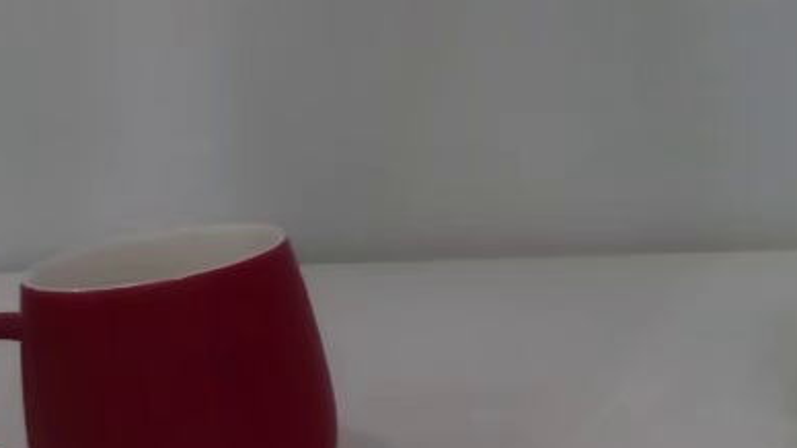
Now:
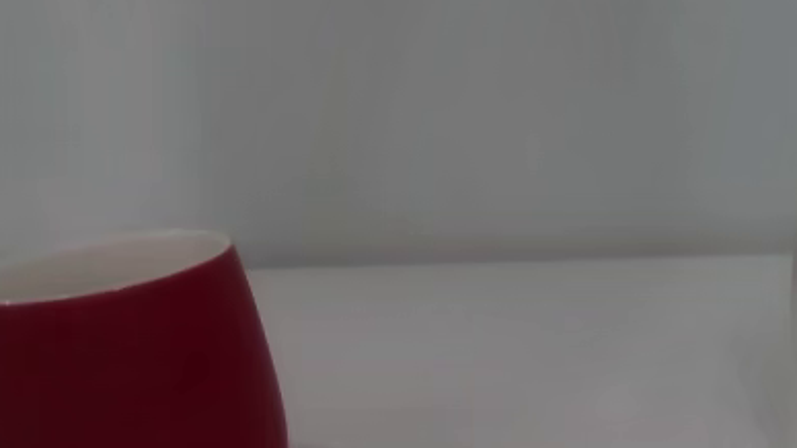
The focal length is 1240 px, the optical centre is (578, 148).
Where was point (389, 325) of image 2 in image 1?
[426, 315]
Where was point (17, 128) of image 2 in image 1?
[63, 123]
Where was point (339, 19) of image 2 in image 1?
[376, 18]
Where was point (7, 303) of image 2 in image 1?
[78, 290]
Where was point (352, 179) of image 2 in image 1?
[387, 174]
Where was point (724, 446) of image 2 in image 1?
[754, 431]
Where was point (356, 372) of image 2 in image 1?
[396, 360]
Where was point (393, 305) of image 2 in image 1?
[429, 295]
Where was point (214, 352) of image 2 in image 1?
[270, 338]
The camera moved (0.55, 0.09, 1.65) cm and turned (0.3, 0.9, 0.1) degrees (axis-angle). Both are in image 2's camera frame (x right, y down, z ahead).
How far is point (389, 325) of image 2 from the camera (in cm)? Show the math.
Same point in image 1: (426, 315)
Lens distortion: small
Corrected for the turn = (426, 315) rotated by (-0.3, -0.9, -0.1) degrees = (406, 322)
Shift in x = 406 - 389 = 17 px
Pixels from centre = 406 - 578 = -172 px
Depth = (focal length · move right - pixels from centre · move ahead) / shift = (1240 · 0.55 - (-172) · 1.65) / 17 = (682 - (-283.8)) / 17 = 965.8 / 17 = 56.8 cm
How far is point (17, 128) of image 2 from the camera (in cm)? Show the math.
Same point in image 1: (63, 123)
Lens distortion: small
Corrected for the turn = (63, 123) rotated by (-0.3, -0.9, -0.1) degrees = (40, 130)
Shift in x = 40 - 17 = 23 px
Pixels from centre = 40 - 578 = -538 px
Depth = (focal length · move right - pixels from centre · move ahead) / shift = (1240 · 0.55 - (-538) · 1.65) / 23 = (682 - (-887.7)) / 23 = 1569.7 / 23 = 68.2 cm
